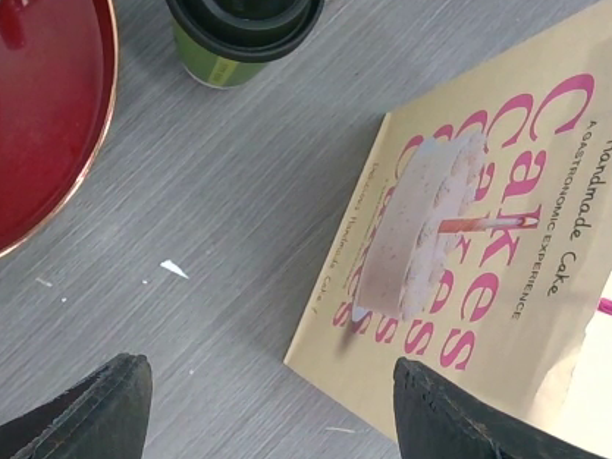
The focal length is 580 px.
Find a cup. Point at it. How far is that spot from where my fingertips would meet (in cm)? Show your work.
Where the fingertips would meet: pixel (270, 368), depth ≈ 14.9 cm
Cup: pixel (244, 0), depth ≈ 29.4 cm
Ahead = object depth - fingertip depth = 29.4 - 14.9 = 14.5 cm
Right of the fingertips ≈ -1.7 cm
Down from the fingertips ≈ -17.1 cm
Total distance = sqrt(ahead^2 + right^2 + down^2) = sqrt(14.5^2 + (-1.7)^2 + (-17.1)^2) = 22.5 cm
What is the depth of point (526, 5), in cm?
46.7
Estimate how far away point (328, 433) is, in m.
0.449
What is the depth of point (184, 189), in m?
0.411
